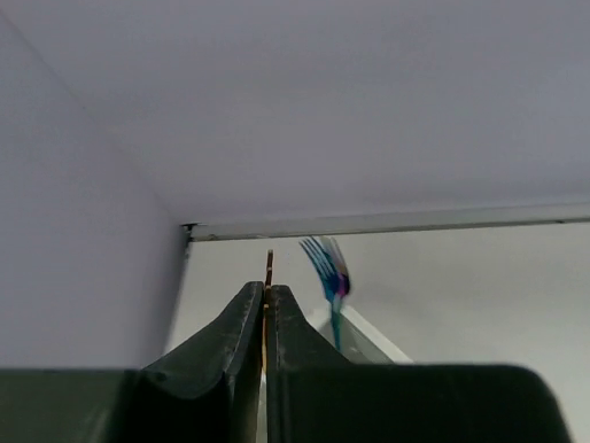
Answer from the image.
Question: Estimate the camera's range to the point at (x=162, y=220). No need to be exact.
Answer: around 65 cm

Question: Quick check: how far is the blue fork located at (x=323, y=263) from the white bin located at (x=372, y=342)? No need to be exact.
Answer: around 8 cm

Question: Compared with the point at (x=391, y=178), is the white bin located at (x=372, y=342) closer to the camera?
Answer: yes

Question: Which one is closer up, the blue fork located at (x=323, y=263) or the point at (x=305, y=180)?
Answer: the blue fork located at (x=323, y=263)

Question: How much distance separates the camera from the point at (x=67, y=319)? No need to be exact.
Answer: around 45 cm

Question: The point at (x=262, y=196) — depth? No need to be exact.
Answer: around 62 cm

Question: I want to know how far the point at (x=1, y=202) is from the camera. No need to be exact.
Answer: around 39 cm

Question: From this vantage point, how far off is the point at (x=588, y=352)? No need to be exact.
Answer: around 46 cm

